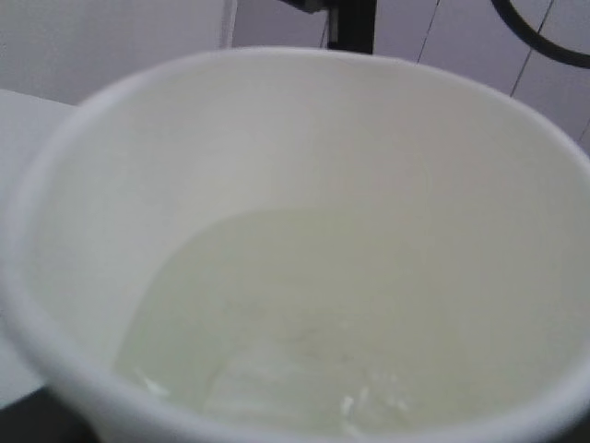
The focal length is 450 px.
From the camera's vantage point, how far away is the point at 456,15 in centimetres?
131.5

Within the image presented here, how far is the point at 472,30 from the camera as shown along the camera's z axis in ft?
4.346
